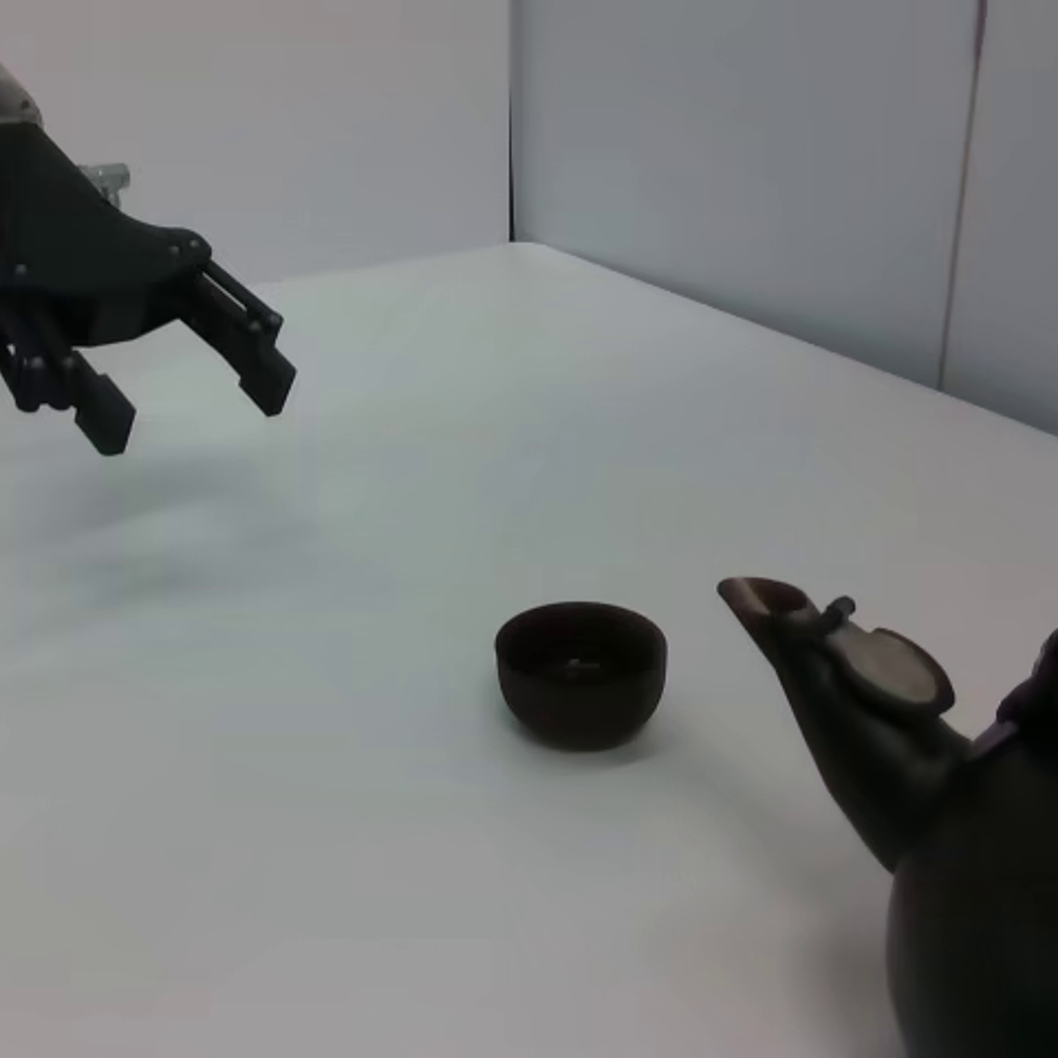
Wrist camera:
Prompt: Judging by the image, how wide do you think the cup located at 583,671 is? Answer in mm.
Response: I'd estimate 48 mm.

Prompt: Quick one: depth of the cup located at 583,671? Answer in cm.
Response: It's roughly 41.5 cm from the lens.

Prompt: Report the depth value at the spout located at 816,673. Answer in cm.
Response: That's 29.9 cm.

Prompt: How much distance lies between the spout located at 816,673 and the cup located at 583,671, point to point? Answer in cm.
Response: They're about 12.1 cm apart.

